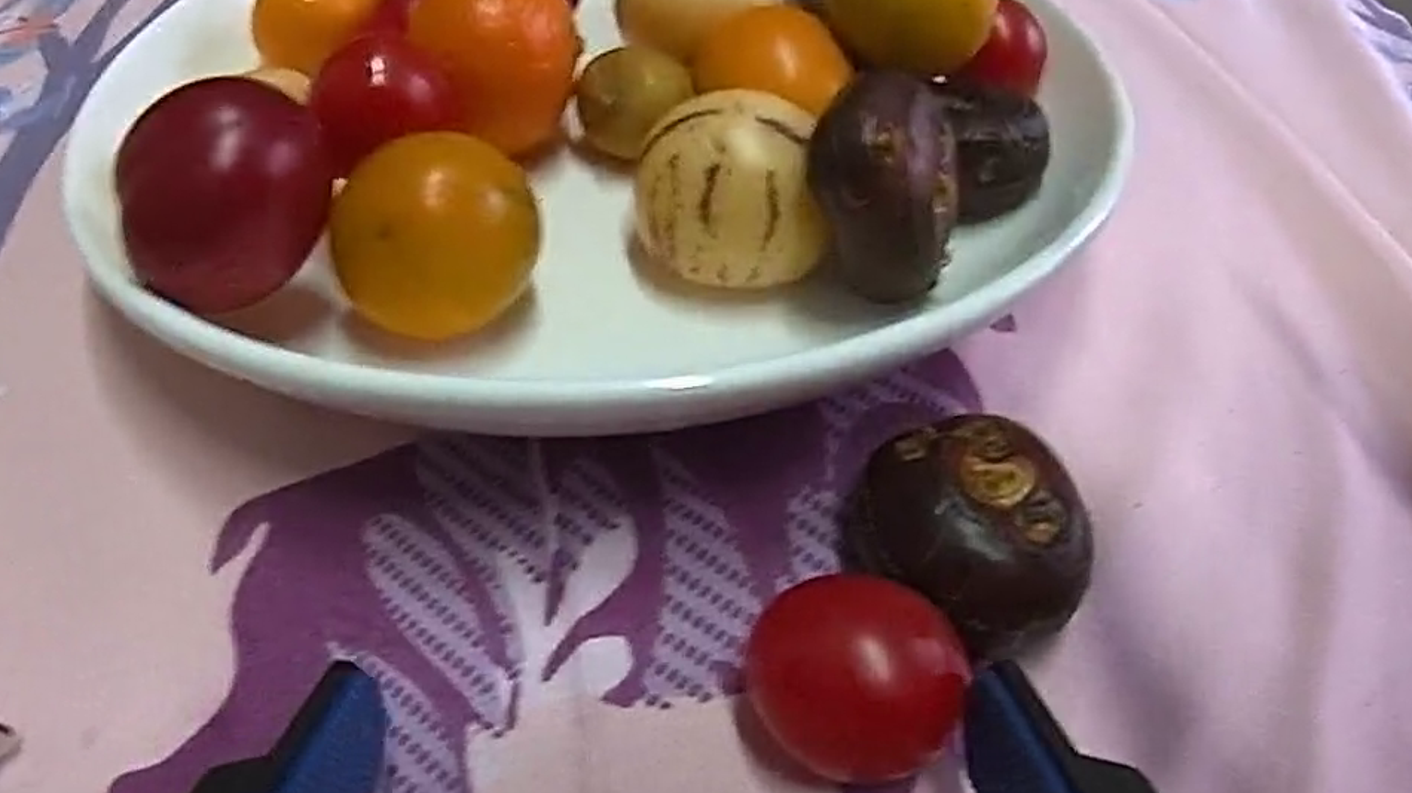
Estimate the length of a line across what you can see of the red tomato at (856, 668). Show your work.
Physical size ≈ 2.9 cm
Edges: (833, 785), (875, 576)
Apparent size = sqrt((875 - 833)^2 + (785 - 576)^2) = 213 px
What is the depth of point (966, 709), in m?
0.11
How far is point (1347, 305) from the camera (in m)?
0.20
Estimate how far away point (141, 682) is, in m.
0.13
